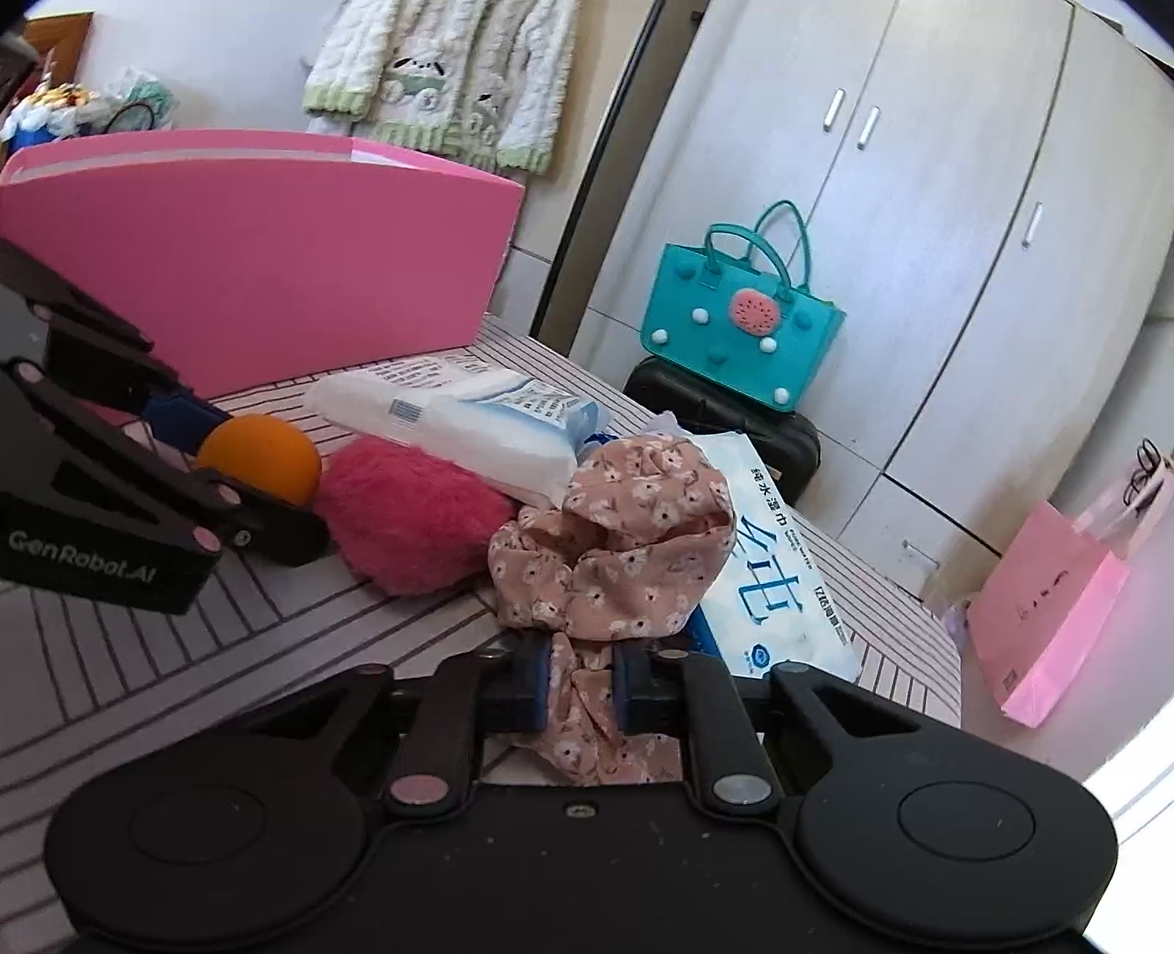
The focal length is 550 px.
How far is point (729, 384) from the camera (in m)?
0.873
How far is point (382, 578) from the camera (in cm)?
15.1
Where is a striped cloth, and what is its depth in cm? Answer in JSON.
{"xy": [156, 664], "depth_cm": 11.1}
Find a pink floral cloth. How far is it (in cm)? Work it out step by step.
Location: (637, 541)
Edges: (560, 770), (635, 438)
Apparent span = √((635 − 560)² + (770 − 438)²) = 340 px
True span ≈ 8.0 cm
Distance from the camera = focal length × true span / apparent span = 550 × 8.0 / 340 = 12.9 cm
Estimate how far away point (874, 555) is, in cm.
102.8
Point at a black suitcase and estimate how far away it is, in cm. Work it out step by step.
Location: (784, 439)
Edges: (645, 359), (814, 472)
Apparent span = √((814 − 645)² + (472 − 359)²) = 203 px
True span ≈ 33.9 cm
Distance from the camera = focal length × true span / apparent span = 550 × 33.9 / 203 = 91.8 cm
